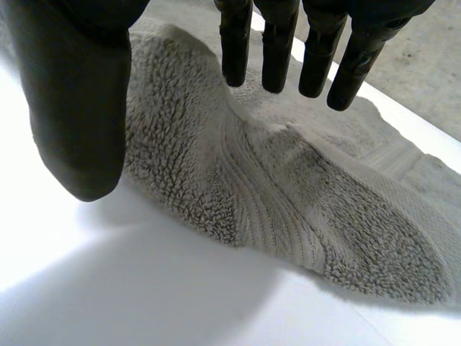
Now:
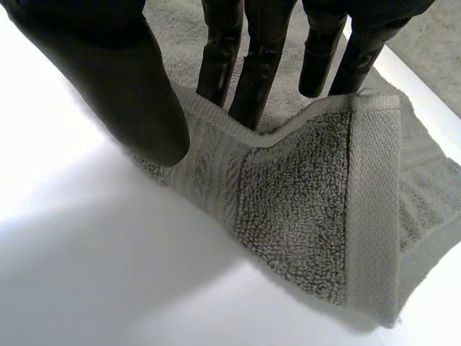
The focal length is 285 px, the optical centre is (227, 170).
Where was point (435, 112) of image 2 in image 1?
[393, 111]
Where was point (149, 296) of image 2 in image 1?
out of view
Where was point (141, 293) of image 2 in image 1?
out of view
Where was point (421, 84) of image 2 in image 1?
[371, 88]
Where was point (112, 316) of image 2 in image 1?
out of view
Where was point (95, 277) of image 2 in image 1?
out of view
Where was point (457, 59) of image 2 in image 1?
[396, 60]
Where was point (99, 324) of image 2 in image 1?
out of view
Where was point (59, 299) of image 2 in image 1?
out of view
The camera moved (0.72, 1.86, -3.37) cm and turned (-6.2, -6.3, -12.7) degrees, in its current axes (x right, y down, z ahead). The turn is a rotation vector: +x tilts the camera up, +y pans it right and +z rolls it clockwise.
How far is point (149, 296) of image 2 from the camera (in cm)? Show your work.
Same point in image 1: out of view, so can't triangulate
Depth by eye ≈ 15.0 cm
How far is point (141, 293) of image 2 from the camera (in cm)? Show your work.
Same point in image 1: out of view, so can't triangulate
Depth by eye ≈ 15.0 cm
